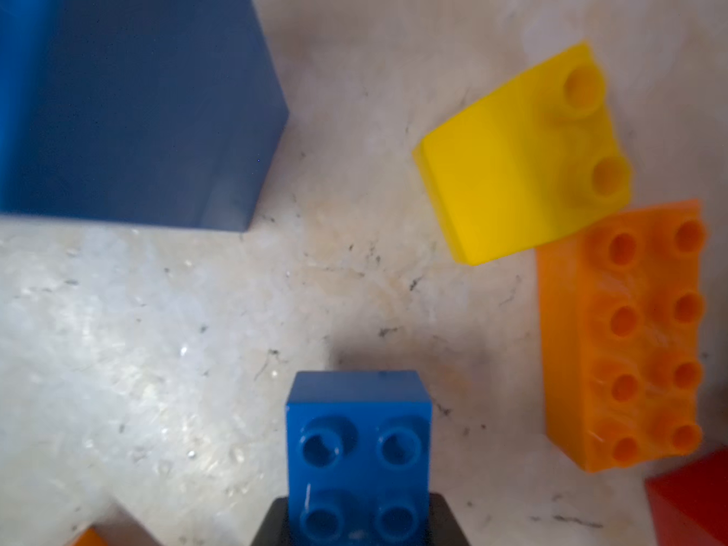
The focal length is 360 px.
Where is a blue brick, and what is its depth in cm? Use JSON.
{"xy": [356, 416], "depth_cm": 8.2}
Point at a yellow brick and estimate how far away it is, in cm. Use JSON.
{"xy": [526, 172], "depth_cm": 8.0}
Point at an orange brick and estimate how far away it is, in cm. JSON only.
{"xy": [619, 299], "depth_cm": 9.4}
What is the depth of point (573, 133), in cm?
7.5
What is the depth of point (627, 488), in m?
0.129
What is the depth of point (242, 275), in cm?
10.6
